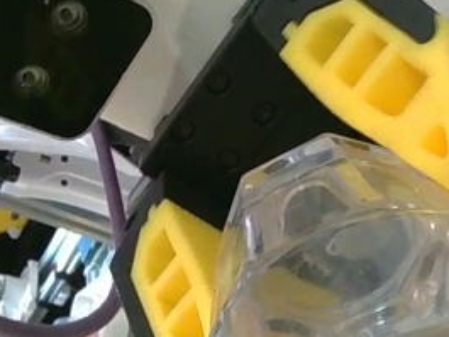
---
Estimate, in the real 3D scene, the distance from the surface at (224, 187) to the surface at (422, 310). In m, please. 0.123
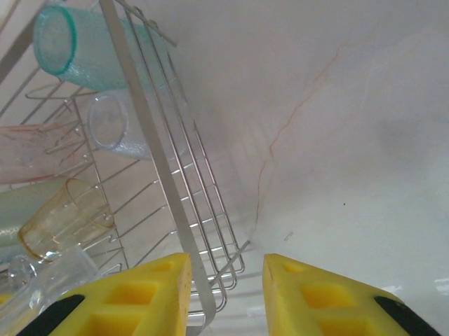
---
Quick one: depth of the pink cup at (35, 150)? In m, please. 0.372
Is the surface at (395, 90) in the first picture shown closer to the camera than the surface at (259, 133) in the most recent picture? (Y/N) Y
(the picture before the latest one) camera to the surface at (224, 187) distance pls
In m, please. 0.187
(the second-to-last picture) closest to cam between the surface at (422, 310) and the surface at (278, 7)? surface at (422, 310)
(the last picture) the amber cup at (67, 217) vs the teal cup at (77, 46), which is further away amber cup
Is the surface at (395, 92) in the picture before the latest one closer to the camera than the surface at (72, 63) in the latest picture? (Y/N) Y
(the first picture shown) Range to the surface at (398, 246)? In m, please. 0.079
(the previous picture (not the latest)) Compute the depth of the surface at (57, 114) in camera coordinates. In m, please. 0.172
